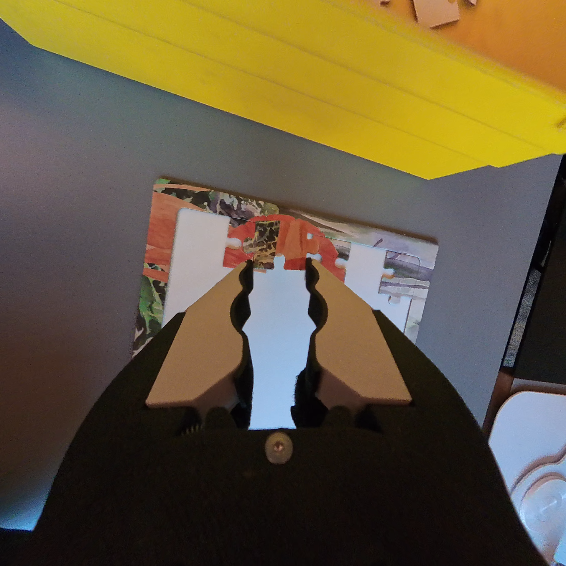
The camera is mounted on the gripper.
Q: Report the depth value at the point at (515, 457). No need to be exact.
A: about 24 centimetres
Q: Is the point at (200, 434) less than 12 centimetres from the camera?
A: yes
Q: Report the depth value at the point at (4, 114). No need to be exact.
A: about 13 centimetres
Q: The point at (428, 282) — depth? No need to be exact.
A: about 20 centimetres
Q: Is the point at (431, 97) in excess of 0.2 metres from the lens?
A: no
